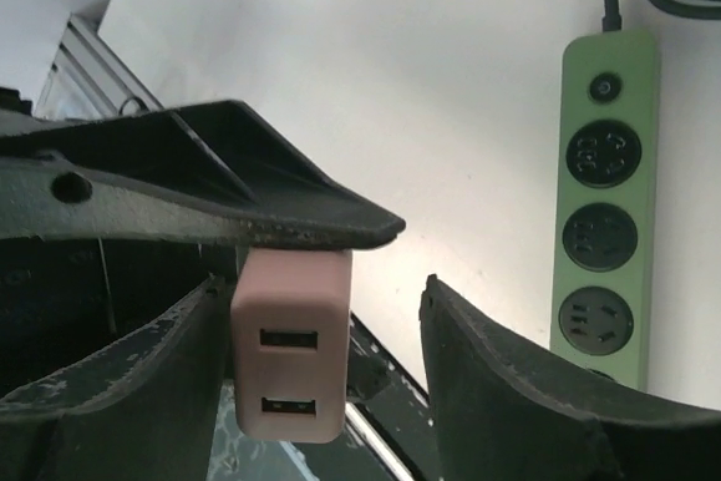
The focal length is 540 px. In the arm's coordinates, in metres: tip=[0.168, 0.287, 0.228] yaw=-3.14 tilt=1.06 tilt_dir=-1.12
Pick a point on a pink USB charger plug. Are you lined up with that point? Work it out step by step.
Pink USB charger plug: at (292, 299)
Going straight down, the gripper lands at: (549, 254)
Gap right in the picture ≈ 0.015 m (measured parallel to the ground, though from here the point appears left of the landing spot)
Gap up in the picture ≈ 0.000 m
Picture right, in the arm's axes = (cos(yaw), sin(yaw)) = (cos(-3.14), sin(-3.14)) = (-1.000, -0.002)
Picture up, in the arm's axes = (-sin(yaw), cos(yaw)) = (0.002, -1.000)
Move = gap right × picture right + gap up × picture up = 0.015 × (-1.000, -0.002) + 0.000 × (0.002, -1.000) = (-0.015, 0.000) m
Target = tip + move = (0.168, 0.287) + (-0.015, 0.000) = (0.153, 0.287) m
Length of the move = √((-0.015)² + 0.000²) = 0.015 m
Lined up (within 0.02 m)? 0.015 < 0.02, so yes
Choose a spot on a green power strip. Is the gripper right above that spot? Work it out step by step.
Green power strip: at (610, 80)
Going straight down, the gripper lands at: (549, 254)
Gap right in the picture ≈ 0.039 m
Gap up in the picture ≈ 0.095 m
Picture right, in the arm's axes = (cos(yaw), sin(yaw)) = (cos(-3.14), sin(-3.14)) = (-1.000, -0.002)
Picture up, in the arm's axes = (-sin(yaw), cos(yaw)) = (0.002, -1.000)
Move = gap right × picture right + gap up × picture up = 0.039 × (-1.000, -0.002) + 0.095 × (0.002, -1.000) = (-0.039, -0.095) m
Target = tip + move = (0.168, 0.287) + (-0.039, -0.095) = (0.129, 0.192) m
Length of the move = √((-0.039)² + (-0.095)²) = 0.103 m
Lined up (within 0.02 m)? 0.103 ≥ 0.02, so no
